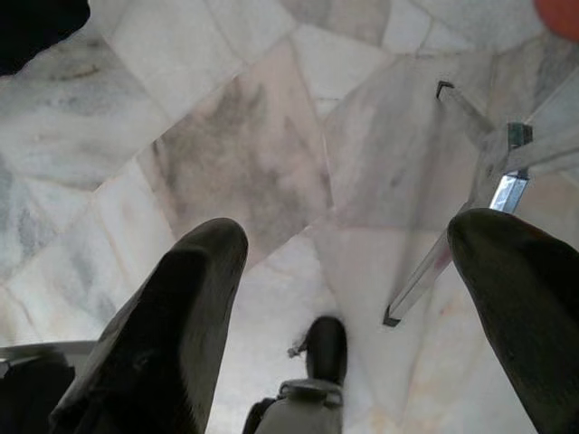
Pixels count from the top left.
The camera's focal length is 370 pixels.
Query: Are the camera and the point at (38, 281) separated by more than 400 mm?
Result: yes
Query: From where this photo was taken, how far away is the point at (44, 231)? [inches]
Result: About 29 in from the camera.
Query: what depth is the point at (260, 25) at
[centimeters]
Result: Around 69 cm.
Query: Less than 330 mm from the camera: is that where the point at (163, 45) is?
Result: no
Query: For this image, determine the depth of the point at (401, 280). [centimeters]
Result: 64 cm or so.
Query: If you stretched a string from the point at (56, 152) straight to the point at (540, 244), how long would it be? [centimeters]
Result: Straight line: 85 cm.
